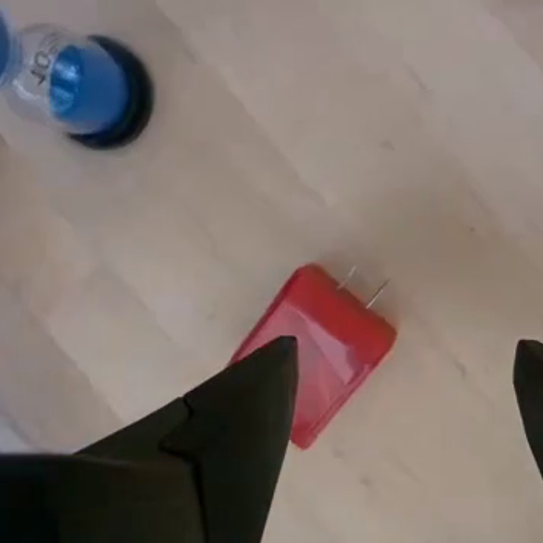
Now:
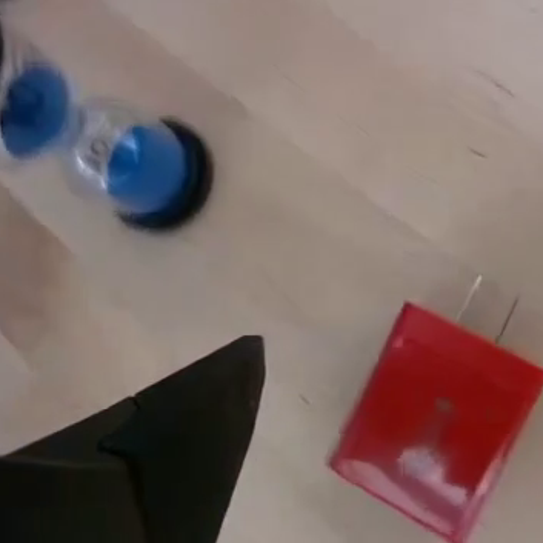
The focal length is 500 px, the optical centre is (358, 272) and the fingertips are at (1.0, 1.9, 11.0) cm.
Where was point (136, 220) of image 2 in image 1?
[78, 139]
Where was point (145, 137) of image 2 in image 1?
[84, 65]
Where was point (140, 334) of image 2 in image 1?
[73, 236]
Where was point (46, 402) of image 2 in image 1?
out of view
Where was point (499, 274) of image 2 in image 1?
[378, 253]
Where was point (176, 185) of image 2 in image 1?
[116, 111]
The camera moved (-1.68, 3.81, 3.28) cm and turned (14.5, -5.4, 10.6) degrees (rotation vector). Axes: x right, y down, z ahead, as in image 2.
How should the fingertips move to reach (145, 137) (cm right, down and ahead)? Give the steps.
Same point in image 1: (84, 65)
Lens distortion: small
Corrected for the turn = (84, 65) rotated by (-14.5, 5.4, -10.6) degrees = (137, 250)
Shift in y = 250 - 137 = 113 px
Pixels from centre = 250 - 272 = -22 px
Depth = (focal length * move down - pixels from centre * move ahead) / shift = (500 * 3.81 - (-22) * 3.28) / 113 = (1905 - (-72.16)) / 113 = 1977.16 / 113 = 17.5 cm
Right of the camera = (x - centre x) * depth / focal length = (145 - 358) * 17.5 / 500 = -7.5 cm
Down from the camera = (y - centre y) * depth / focal length = (137 - 272) * 17.5 / 500 = -4.7 cm
Offset = (right, down, depth) - fingertips = (-7.5, -4.7, 17.5) - (1.0, 1.9, 11.0) = (-8.5, -6.6, 6.5) cm
Is that point where the fingertips would close? no
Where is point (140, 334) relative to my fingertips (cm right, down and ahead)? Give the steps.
Same point in image 1: (73, 236)
Lens distortion: small
Corrected for the turn = (73, 236) rotated by (-14.5, 5.4, -10.6) degrees = (136, 410)
Shift in y = 410 - 334 = 76 px
Pixels from centre = 410 - 272 = 138 px
Depth = (focal length * move down - pixels from centre * move ahead) / shift = (500 * 3.81 - 138 * 3.28) / 76 = (1905 - 452.64) / 76 = 1452.36 / 76 = 19.1 cm
Right of the camera = (x - centre x) * depth / focal length = (140 - 358) * 19.1 / 500 = -8.3 cm
Down from the camera = (y - centre y) * depth / focal length = (334 - 272) * 19.1 / 500 = 2.4 cm
Offset = (right, down, depth) - fingertips = (-8.3, 2.4, 19.1) - (1.0, 1.9, 11.0) = (-9.3, 0.5, 8.1) cm
Is that point where the fingertips would close? no
